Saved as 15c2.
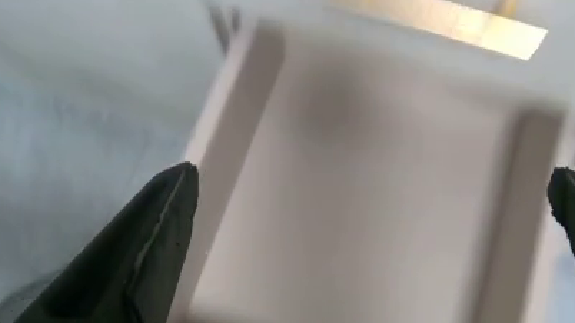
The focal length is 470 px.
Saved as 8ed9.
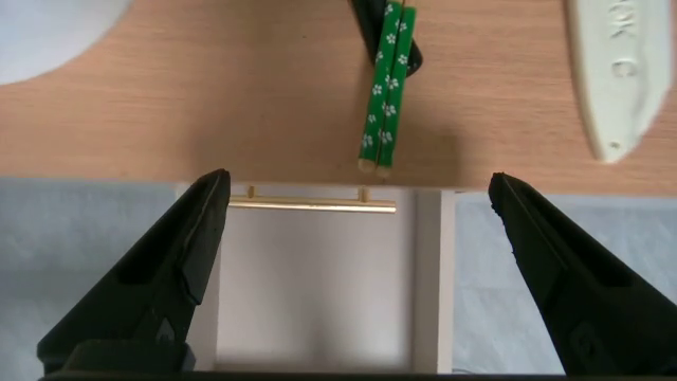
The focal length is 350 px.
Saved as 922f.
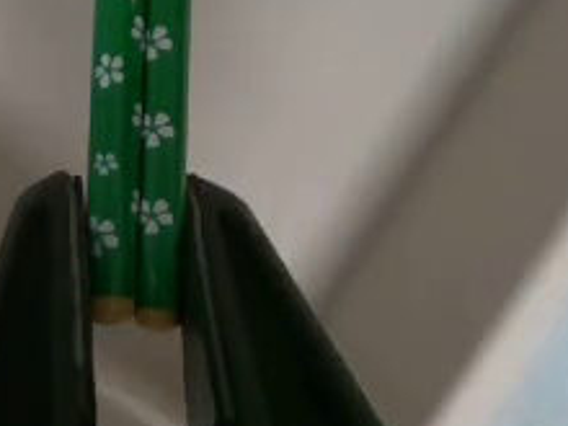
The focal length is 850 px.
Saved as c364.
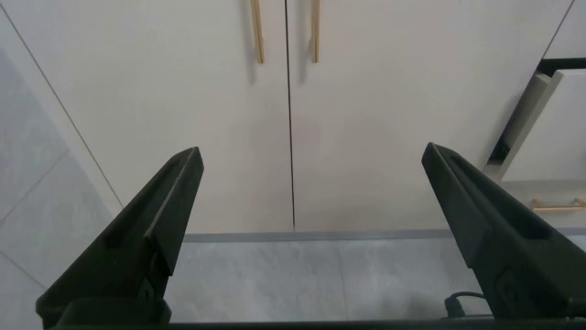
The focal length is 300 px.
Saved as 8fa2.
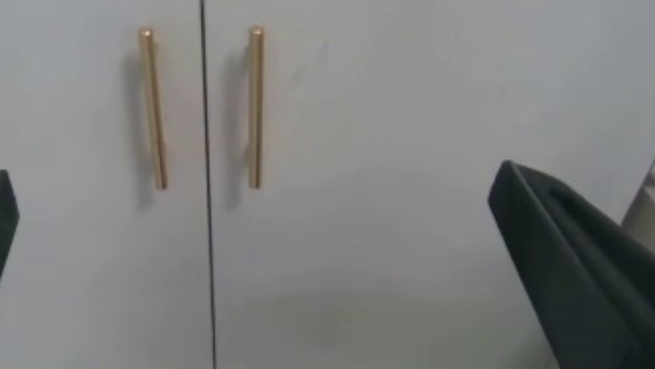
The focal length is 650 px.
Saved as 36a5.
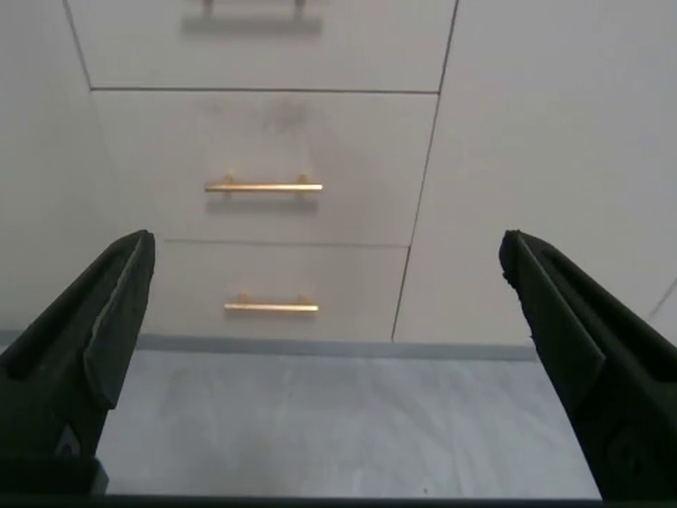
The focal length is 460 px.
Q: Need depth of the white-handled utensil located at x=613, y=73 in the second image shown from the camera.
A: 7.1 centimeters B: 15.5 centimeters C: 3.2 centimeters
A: B
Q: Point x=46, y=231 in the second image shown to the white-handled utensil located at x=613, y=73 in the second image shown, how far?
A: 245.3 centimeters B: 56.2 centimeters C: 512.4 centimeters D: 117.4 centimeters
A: D
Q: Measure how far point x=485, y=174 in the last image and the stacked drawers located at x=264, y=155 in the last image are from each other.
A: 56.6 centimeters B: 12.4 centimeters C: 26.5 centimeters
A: C
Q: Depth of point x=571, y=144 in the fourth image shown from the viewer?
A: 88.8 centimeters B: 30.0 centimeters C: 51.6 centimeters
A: C
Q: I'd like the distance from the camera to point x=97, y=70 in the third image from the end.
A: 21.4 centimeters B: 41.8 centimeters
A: B
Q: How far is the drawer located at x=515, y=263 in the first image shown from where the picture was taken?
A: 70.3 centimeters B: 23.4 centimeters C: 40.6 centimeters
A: C
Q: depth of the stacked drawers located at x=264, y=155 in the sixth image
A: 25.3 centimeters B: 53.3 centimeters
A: B
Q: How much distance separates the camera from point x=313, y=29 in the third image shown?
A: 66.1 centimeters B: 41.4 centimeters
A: B
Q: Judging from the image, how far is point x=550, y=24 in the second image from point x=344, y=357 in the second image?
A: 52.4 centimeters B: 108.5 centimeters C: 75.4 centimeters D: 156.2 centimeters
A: A
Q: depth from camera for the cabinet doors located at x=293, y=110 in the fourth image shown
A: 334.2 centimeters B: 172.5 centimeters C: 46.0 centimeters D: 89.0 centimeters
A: C
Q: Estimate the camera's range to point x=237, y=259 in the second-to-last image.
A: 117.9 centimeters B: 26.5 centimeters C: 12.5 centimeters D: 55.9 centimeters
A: D
